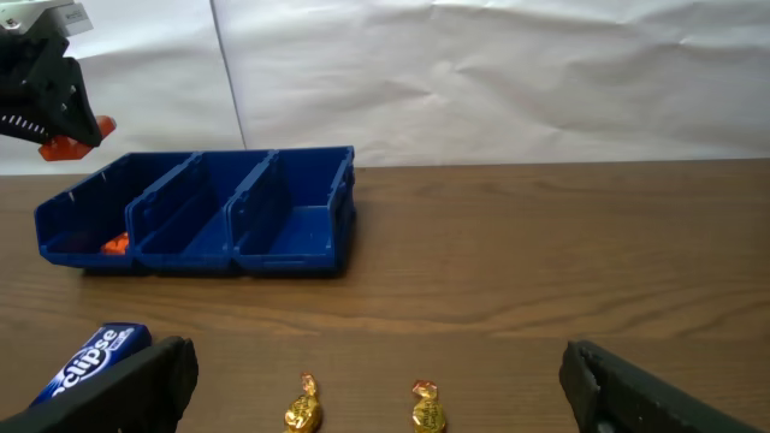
**The blue box at pixel (118, 340): does the gripper go up or down in its camera picture to point straight at it?
Options: down | up**
down

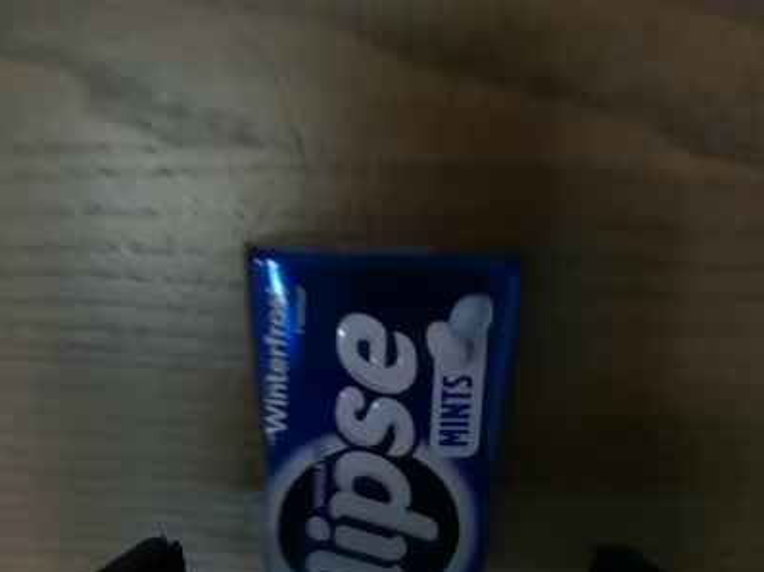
**The dark blue mint box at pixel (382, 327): does the gripper go up or down in its camera picture to point straight at it?
Options: up | down**
up

